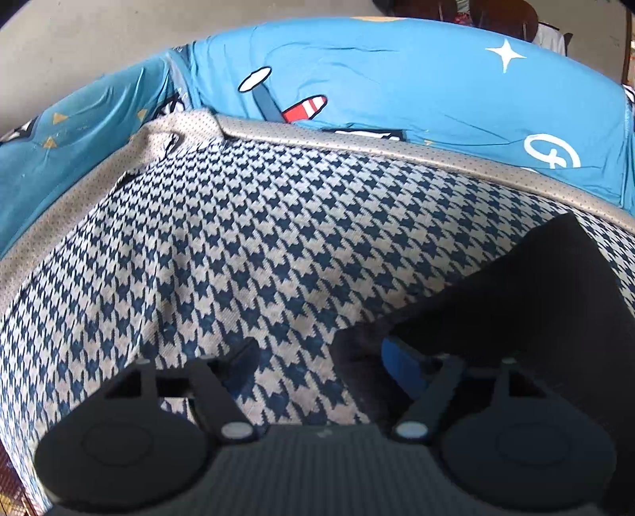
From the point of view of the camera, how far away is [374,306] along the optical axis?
0.199m

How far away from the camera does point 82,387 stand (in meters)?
0.151

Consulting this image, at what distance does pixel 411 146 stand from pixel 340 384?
11.07 inches

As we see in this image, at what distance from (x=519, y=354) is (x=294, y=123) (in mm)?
388

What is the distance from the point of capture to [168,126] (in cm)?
39.2

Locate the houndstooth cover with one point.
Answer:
(246, 254)

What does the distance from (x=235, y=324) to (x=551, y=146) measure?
0.388 meters

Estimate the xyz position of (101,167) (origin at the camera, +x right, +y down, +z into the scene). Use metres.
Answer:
(-0.317, -0.151, 0.314)

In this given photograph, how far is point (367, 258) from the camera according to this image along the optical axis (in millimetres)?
225

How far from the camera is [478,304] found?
15.3 centimetres

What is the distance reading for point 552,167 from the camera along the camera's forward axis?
263 mm

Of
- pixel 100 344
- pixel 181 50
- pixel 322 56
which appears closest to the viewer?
pixel 100 344

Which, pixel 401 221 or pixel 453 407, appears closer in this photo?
pixel 453 407

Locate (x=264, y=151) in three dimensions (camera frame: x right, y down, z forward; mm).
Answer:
(-76, -155, 350)

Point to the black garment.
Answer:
(528, 302)

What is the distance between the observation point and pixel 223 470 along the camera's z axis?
0.142 ft

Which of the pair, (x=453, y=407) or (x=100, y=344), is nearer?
(x=453, y=407)

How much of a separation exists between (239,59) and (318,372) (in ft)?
1.491

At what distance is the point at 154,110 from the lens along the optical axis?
373 millimetres
